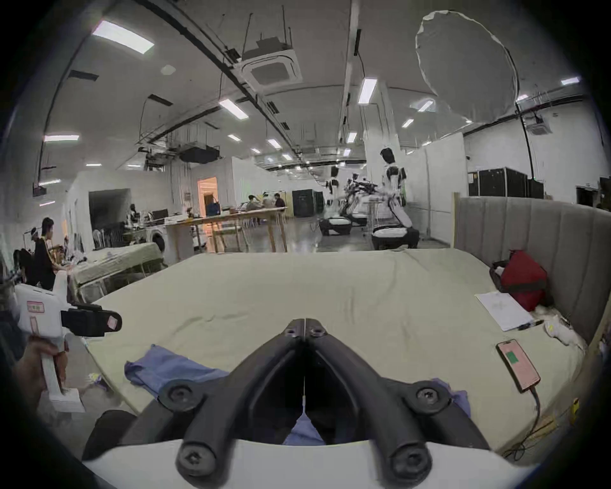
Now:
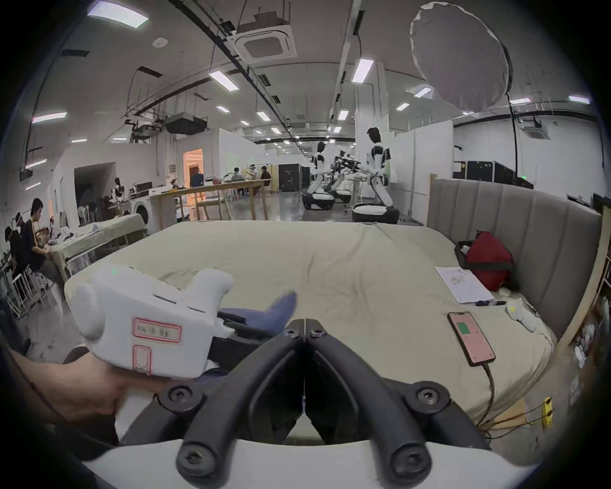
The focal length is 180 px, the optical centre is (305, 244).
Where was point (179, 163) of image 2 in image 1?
[194, 191]
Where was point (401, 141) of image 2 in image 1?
[413, 159]
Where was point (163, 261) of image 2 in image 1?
[184, 301]
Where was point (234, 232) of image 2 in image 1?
[259, 267]
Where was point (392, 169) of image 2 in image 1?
[408, 188]
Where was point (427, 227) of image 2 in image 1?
[455, 249]
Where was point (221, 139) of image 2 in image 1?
[235, 168]
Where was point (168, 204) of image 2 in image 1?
[184, 233]
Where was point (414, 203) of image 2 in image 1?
[432, 221]
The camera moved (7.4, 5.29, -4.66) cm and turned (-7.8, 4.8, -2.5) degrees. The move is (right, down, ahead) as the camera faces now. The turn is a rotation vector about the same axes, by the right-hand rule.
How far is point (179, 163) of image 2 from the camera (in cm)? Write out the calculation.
Match in image 1: (194, 191)
Lens distortion: too large to triangulate
Estimated depth ≈ 616.3 cm
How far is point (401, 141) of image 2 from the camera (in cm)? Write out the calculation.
Match in image 1: (413, 159)
Lens distortion: too large to triangulate
Estimated depth ≈ 298.5 cm
